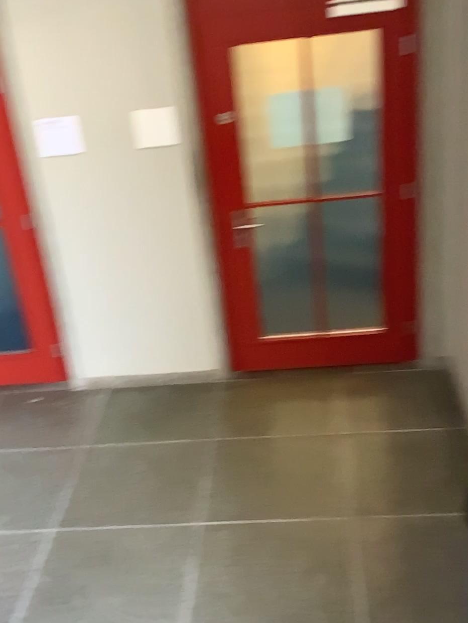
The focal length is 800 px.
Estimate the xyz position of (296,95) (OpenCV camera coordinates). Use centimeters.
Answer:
(34, -116, 431)

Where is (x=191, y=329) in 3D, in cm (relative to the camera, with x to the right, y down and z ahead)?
(-26, 11, 490)

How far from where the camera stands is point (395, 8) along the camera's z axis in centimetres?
404

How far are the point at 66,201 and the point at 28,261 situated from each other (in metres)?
0.48

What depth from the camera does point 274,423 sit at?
4517 millimetres

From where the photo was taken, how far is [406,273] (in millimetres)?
4688

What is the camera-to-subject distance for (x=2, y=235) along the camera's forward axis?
471 cm

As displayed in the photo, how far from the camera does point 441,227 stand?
4469 mm

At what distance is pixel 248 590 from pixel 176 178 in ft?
7.32

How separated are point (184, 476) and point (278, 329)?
120 centimetres

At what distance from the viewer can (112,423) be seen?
4669mm

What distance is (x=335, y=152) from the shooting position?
4.43m

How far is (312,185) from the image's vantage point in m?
4.54

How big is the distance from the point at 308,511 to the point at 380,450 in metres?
0.59

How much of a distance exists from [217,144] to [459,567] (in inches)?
97.2

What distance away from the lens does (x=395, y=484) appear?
3923 mm

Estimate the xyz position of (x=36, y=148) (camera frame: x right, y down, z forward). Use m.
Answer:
(-1.10, -0.91, 4.44)
